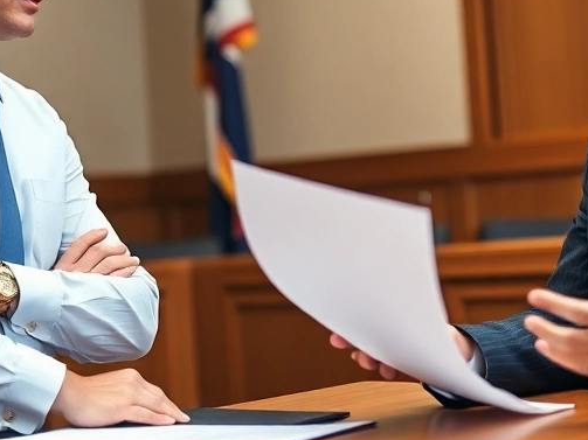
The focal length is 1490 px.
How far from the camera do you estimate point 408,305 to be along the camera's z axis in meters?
1.52

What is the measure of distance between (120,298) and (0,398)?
0.31m

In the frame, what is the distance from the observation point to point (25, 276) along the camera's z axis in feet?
7.46

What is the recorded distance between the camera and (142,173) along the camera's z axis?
828 cm

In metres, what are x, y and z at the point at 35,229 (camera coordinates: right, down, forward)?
(-0.43, 0.02, 2.49)

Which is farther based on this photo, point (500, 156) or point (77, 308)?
point (500, 156)

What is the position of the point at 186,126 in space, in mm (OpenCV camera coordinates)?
(-587, -510, 8133)

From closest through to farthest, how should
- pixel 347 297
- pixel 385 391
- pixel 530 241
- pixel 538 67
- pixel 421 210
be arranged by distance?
pixel 421 210 → pixel 347 297 → pixel 385 391 → pixel 530 241 → pixel 538 67

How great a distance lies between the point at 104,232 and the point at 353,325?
944mm

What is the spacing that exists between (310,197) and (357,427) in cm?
35

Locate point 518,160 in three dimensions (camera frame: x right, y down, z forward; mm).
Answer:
(1044, -278, 6947)

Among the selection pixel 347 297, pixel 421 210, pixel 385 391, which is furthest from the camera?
pixel 385 391

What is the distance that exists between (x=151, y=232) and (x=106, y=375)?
20.6ft

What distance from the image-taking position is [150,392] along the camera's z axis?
6.50ft

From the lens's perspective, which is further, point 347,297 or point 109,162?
point 109,162

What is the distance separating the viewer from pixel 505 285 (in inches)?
191

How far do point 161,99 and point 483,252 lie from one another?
146 inches

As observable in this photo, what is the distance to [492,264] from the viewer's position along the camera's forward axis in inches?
191

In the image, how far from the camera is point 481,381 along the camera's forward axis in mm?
1640

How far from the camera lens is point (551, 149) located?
6.86m

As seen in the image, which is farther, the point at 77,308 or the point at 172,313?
the point at 172,313

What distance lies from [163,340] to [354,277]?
417 centimetres

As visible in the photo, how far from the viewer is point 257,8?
7.83 meters
